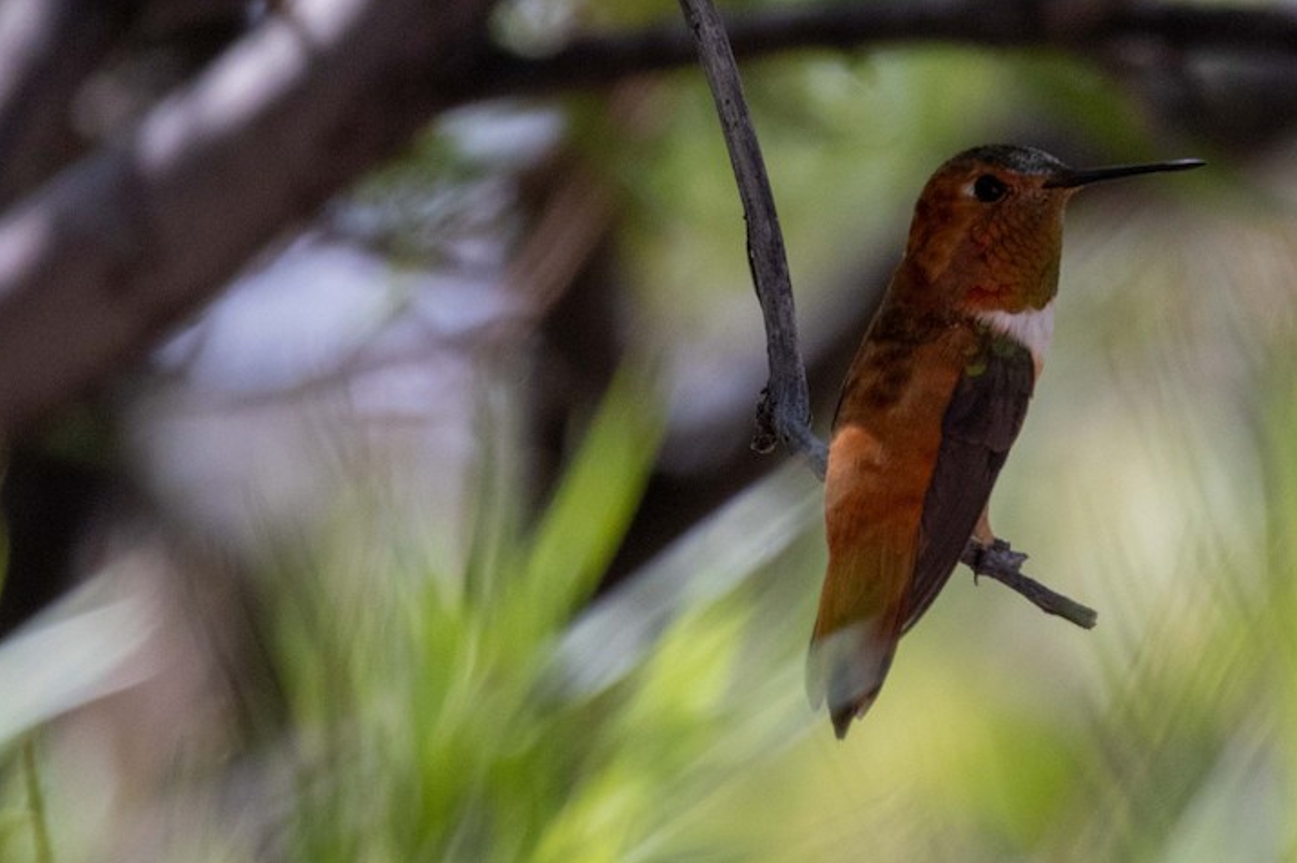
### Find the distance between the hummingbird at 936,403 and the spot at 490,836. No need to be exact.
3 inches

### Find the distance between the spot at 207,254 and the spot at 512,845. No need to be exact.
5 inches

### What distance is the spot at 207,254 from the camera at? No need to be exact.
18 inches

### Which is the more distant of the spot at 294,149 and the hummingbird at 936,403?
the spot at 294,149

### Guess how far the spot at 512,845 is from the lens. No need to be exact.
14 inches

